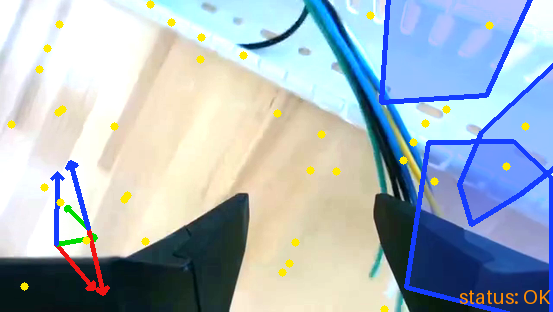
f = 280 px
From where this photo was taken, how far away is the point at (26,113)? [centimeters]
approximately 23.4 cm

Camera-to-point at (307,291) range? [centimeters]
approximately 16.1 cm

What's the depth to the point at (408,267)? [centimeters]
approximately 7.5 cm

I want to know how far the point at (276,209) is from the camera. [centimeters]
approximately 16.8 cm

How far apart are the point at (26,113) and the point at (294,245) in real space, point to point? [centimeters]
approximately 25.0 cm

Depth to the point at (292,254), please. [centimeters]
approximately 16.4 cm

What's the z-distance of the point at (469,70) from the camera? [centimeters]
approximately 13.9 cm

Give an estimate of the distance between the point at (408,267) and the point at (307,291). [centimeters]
approximately 10.0 cm

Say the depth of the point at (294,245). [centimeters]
approximately 16.4 cm

